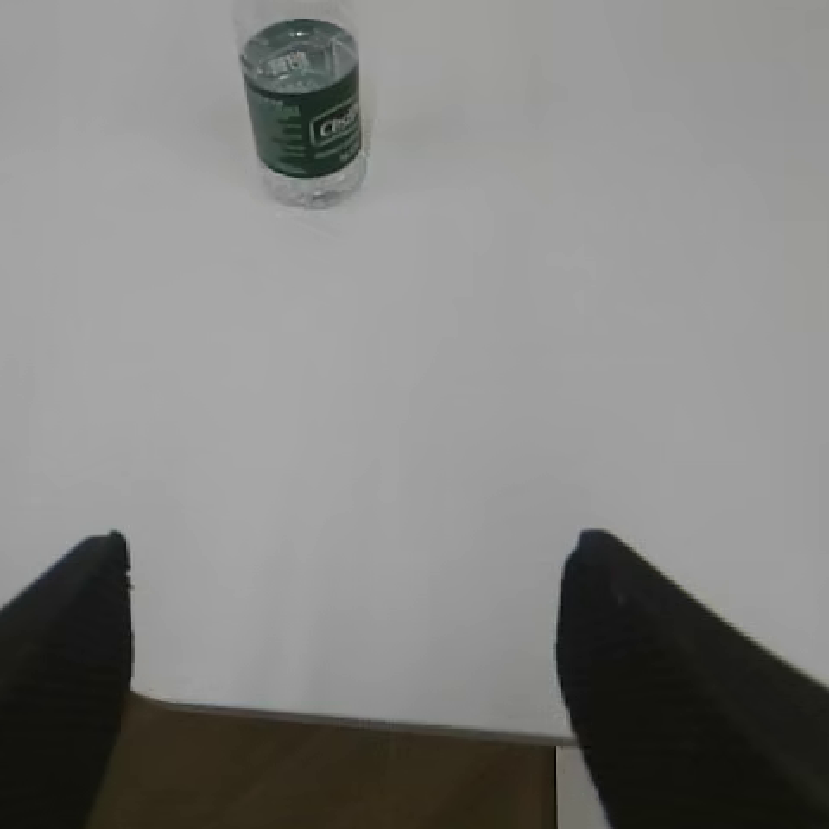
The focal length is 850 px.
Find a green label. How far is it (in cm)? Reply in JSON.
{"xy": [304, 130], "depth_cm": 45.2}
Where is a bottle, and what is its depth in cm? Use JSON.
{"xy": [297, 44], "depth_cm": 42.3}
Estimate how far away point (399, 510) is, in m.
0.386
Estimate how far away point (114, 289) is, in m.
0.474
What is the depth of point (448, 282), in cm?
46.0
